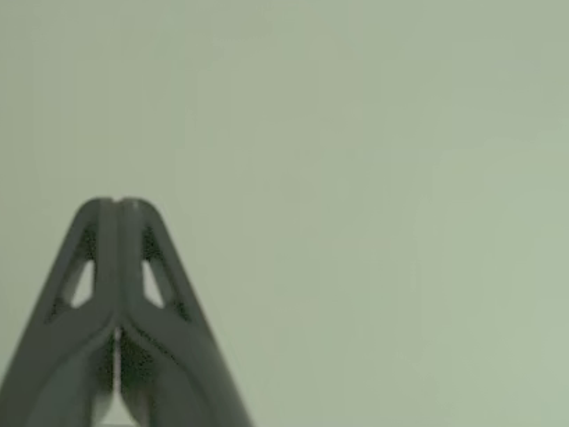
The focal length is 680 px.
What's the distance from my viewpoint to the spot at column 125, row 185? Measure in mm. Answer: Its depth is about 660 mm.
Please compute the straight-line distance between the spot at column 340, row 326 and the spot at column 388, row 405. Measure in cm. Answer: Somewhere around 14.4 cm.
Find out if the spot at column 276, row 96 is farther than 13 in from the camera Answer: yes
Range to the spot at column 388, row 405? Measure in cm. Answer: It's 87.5 cm away.
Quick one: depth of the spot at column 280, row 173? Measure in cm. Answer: It's 67.4 cm away.
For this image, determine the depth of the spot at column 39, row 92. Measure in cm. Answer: About 59.5 cm from the camera.
